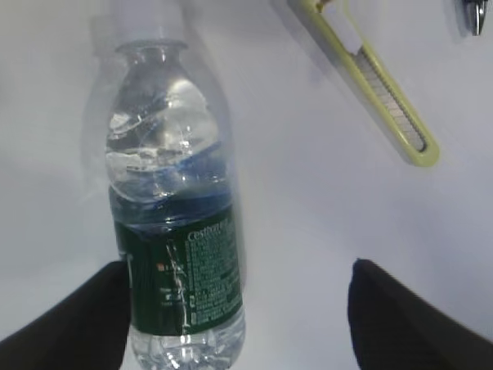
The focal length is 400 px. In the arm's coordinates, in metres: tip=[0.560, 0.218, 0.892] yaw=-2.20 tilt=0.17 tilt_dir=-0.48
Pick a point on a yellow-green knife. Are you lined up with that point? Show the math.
Yellow-green knife: pixel (328, 15)
Spot straight below the gripper: (242, 197)
Offset right in the image ≈ 0.042 m
Offset up in the image ≈ 0.097 m
Image right, in the arm's axes = (cos(yaw), sin(yaw)) = (cos(-2.20), sin(-2.20)) = (-0.589, -0.808)
Image up, in the arm's axes = (-sin(yaw), cos(yaw)) = (0.808, -0.589)
Move = offset right · image right + offset up · image up = 0.042 · (-0.589, -0.808) + 0.097 · (0.808, -0.589) = (0.054, -0.091) m
New position = tip + move = (0.560, 0.218) + (0.054, -0.091) = (0.614, 0.127) m
Distance to move = √(0.054² + (-0.091)²) = 0.106 m
Lined up (within 0.02 m)? 0.106 ≥ 0.02, so no
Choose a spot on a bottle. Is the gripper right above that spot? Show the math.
Bottle: pixel (168, 165)
Spot straight below the gripper: (242, 197)
Offset right in the image ≈ -0.033 m
Offset up in the image ≈ 0.027 m
Image right, in the arm's axes = (cos(yaw), sin(yaw)) = (cos(-2.20), sin(-2.20)) = (-0.589, -0.808)
Image up, in the arm's axes = (-sin(yaw), cos(yaw)) = (0.808, -0.589)
Move = offset right · image right + offset up · image up = -0.033 · (-0.589, -0.808) + 0.027 · (0.808, -0.589) = (0.041, 0.011) m
New position = tip + move = (0.560, 0.218) + (0.041, 0.011) = (0.601, 0.229) m
Distance to move = √(0.041² + 0.011²) = 0.042 m
Lined up (within 0.02 m)? 0.042 ≥ 0.02, so no
